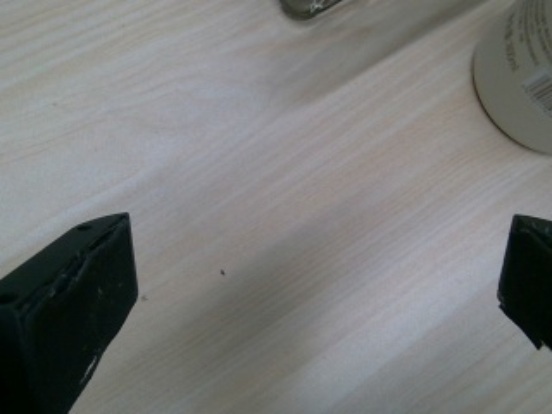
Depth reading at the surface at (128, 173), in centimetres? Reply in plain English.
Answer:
The scene depth at the surface at (128, 173) is 16.0 cm.
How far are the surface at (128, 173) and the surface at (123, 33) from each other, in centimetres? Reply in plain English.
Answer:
Going straight from the surface at (128, 173) to the surface at (123, 33) covers 6.7 cm.
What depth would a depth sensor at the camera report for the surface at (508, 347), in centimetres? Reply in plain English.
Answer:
Along the camera's viewing axis, the surface at (508, 347) is 15.9 cm out.
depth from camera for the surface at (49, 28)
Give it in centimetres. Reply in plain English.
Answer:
The distance from the camera to the surface at (49, 28) is 16.9 cm.
